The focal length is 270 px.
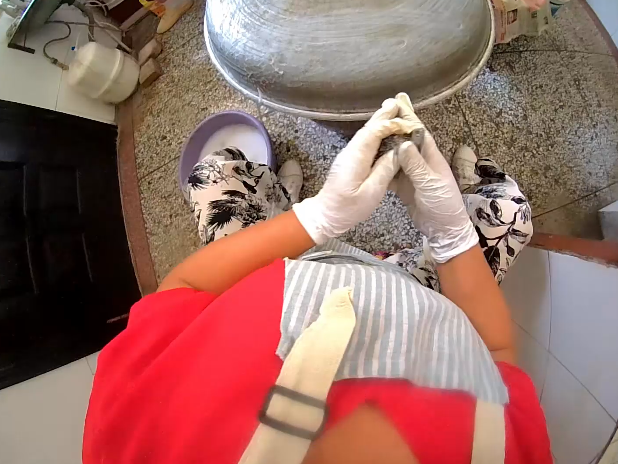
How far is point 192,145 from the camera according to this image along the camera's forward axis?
2.717ft

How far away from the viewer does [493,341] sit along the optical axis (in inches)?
9.94

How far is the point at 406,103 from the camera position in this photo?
0.863 ft

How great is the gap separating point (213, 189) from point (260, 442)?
39.9 centimetres

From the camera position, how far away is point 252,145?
84.3cm

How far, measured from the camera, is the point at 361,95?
1.052 feet

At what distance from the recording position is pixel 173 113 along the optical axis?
3.293ft

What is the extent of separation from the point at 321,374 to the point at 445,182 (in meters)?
0.21

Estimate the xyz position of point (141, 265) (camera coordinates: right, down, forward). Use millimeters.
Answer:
(-784, 158, 1083)

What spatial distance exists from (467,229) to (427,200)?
5.9 cm

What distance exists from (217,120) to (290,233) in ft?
2.23

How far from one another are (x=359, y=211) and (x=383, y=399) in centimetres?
17.7

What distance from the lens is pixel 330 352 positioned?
15.3cm

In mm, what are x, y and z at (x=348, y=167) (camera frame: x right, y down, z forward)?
(39, -64, 259)

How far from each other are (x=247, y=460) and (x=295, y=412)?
0.04 metres

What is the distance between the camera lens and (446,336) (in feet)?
0.63

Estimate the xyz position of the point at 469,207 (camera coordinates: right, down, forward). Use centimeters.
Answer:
(25.9, -3.9, 37.8)

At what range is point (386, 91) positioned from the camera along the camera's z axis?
1.009 ft
